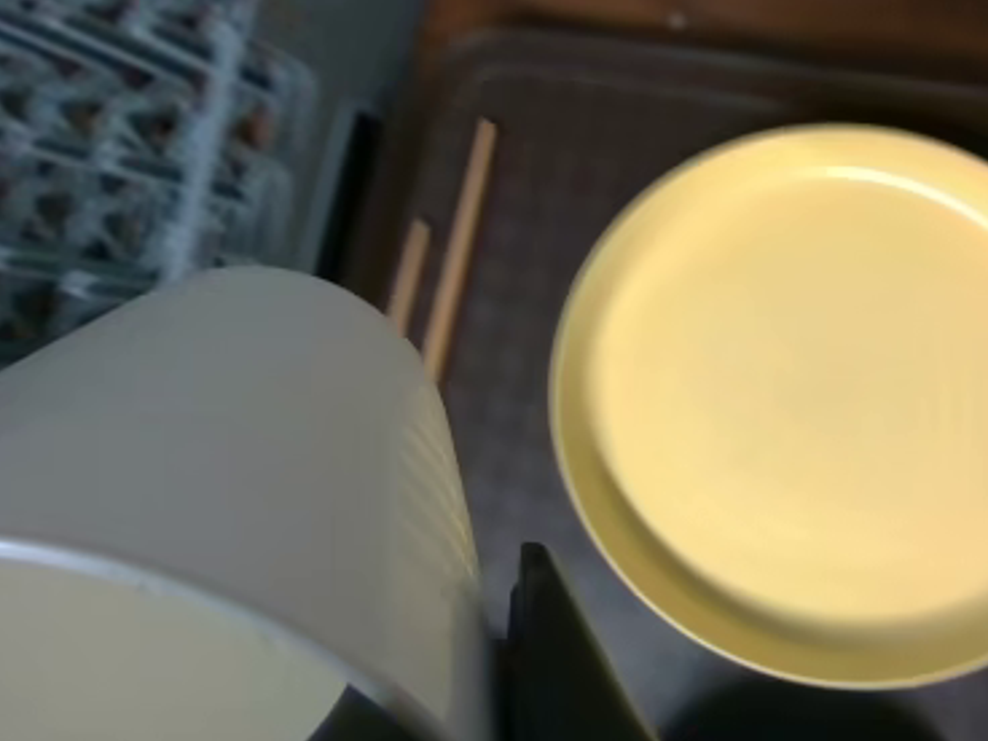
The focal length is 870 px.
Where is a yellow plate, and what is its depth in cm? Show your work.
Pixel: (849, 385)
Edge pixels: (851, 127), (851, 685)
Size in the image = 685 - 127 = 558 px
True size ≈ 18.5 cm
Distance = focal length · true size / size in the image = 870 · 18.5 / 558 = 28.8 cm
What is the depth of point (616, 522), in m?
0.323
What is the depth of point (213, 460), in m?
0.075
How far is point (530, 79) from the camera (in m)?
0.366
